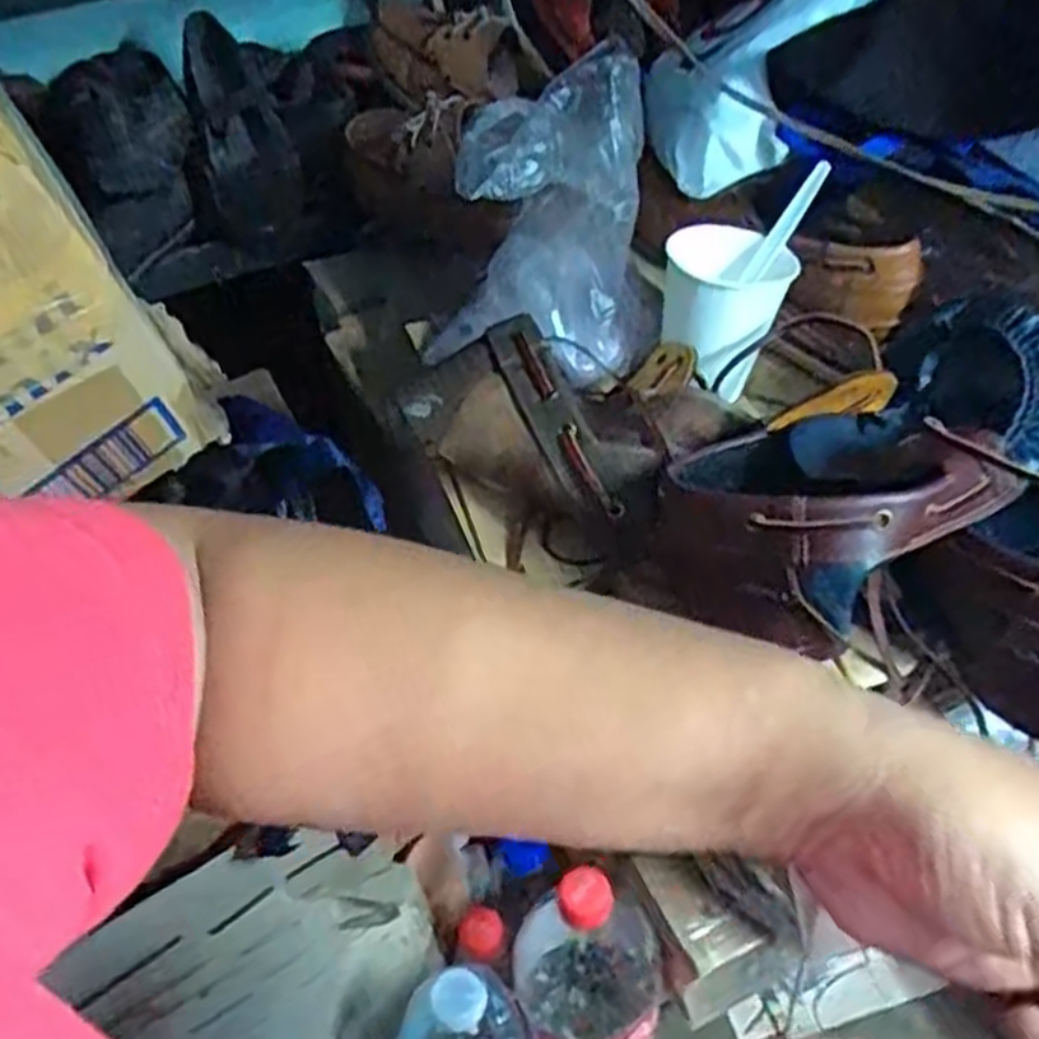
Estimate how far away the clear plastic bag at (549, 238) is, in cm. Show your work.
Edge pixels: (622, 42), (603, 362)
Real span ≈ 19.0 cm
Span in pixels = √((622 − 603)² + (362 − 42)²) = 321 px
Focal length ≈ 1000 px
Depth = focal length × real span ÷ span in pixels = 1000 × 19.0 ÷ 321 = 59.2 cm
